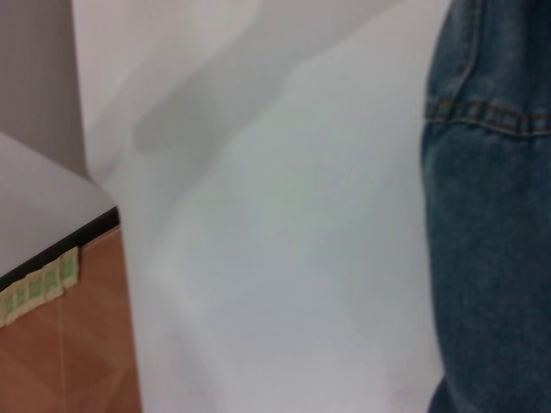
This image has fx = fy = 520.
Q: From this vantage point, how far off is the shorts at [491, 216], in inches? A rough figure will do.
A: 9 inches.
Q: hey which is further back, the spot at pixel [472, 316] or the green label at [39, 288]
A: The green label at [39, 288].
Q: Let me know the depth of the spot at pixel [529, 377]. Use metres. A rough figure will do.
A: 0.21 metres.
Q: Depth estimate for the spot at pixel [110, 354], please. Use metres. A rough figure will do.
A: 1.30 metres.
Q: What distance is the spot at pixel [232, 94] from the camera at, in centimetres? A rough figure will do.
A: 36 centimetres.
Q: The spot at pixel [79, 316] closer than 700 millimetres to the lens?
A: No.
